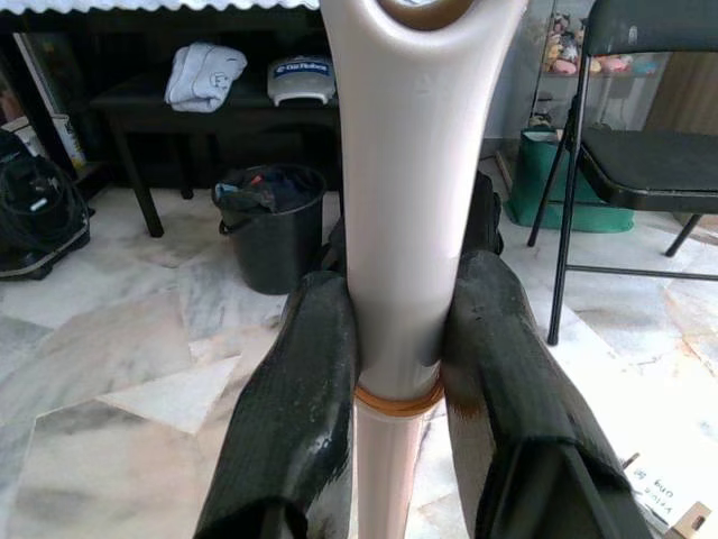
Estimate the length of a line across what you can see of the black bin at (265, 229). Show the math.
True size ≈ 24.1 cm
Endpoints: (220, 229), (321, 229)
Size in the image = 321 - 220 = 101 px
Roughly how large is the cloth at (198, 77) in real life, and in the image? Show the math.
True size ≈ 14.3 cm
Endpoints: (172, 71), (230, 86)
Size in the image = sqrt((230 - 172)^2 + (86 - 71)^2) = 60 px
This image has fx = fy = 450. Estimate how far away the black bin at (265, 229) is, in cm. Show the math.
Distance = focal length * true size / size in the image = 450 * 24.1 / 101 = 107.4 cm
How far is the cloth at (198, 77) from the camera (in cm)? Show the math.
Distance = focal length * true size / size in the image = 450 * 14.3 / 60 = 107.2 cm
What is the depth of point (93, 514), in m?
0.752
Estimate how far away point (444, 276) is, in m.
0.079
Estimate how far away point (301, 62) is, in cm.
111.9
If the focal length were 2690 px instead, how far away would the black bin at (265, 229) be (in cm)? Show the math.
Distance = focal length * true size / size in the image = 2690 * 24.1 / 101 = 641.9 cm
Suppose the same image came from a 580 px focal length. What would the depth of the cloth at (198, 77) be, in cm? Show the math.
Distance = focal length * true size / size in the image = 580 * 14.3 / 60 = 138.2 cm
